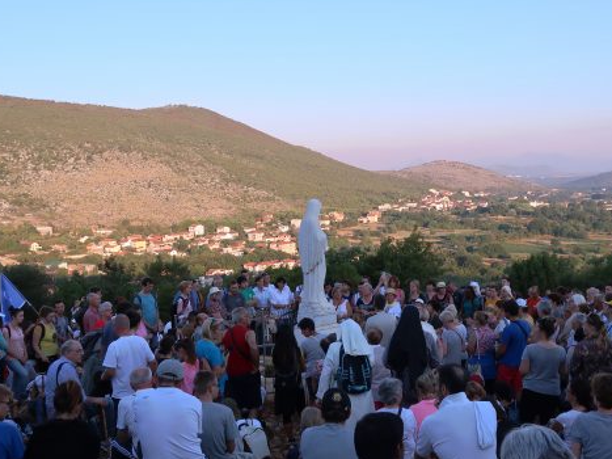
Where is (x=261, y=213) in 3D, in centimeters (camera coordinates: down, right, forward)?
(-165, -445, 7286)

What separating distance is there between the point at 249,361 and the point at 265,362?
12.8 ft

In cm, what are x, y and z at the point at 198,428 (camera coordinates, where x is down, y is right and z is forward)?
(145, -78, 524)

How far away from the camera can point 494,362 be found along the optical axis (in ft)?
27.8

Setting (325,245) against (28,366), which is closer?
(28,366)

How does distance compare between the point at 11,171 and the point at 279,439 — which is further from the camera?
the point at 11,171

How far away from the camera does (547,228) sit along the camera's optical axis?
7582 cm

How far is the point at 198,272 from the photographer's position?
1430 inches

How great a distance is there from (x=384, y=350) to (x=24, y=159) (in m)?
68.4

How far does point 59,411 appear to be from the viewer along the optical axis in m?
5.08

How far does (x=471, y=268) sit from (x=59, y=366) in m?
33.9

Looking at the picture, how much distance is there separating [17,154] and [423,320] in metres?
68.3

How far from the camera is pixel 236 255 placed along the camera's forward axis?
46.5m

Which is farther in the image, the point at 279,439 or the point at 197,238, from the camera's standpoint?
the point at 197,238

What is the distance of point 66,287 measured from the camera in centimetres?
2434

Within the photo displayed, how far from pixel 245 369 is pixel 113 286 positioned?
15.0m

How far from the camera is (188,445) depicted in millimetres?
5202

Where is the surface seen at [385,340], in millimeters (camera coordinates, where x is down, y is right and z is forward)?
(1270, 919, 8082)

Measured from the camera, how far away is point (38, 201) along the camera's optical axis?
63289mm

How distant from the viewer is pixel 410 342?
7655 millimetres

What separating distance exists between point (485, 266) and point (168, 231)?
30.5 m

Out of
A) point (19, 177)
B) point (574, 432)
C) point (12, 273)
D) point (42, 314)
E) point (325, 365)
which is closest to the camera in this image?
point (574, 432)

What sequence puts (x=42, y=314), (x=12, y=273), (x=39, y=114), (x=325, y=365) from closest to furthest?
(x=325, y=365) → (x=42, y=314) → (x=12, y=273) → (x=39, y=114)
